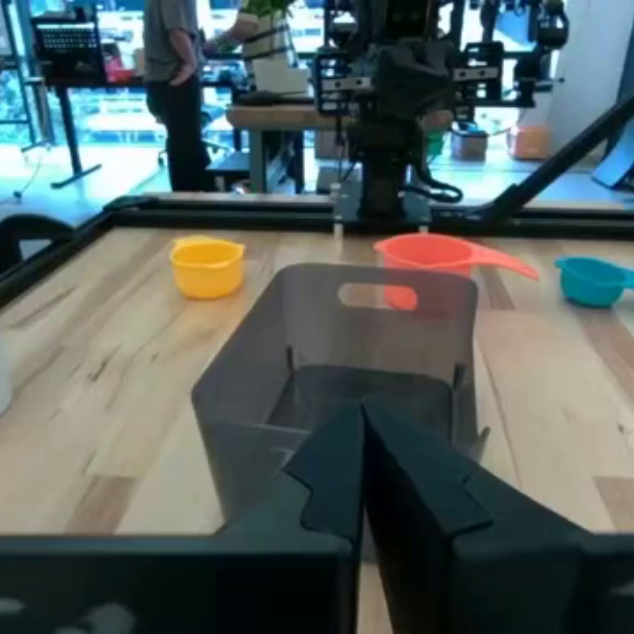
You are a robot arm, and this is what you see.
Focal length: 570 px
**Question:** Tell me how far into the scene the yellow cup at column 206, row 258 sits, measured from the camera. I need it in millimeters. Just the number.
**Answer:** 596

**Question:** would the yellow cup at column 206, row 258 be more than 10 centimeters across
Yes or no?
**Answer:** no

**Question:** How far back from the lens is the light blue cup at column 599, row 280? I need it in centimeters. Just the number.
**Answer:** 55.7

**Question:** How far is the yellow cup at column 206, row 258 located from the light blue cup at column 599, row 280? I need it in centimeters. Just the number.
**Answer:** 39.4

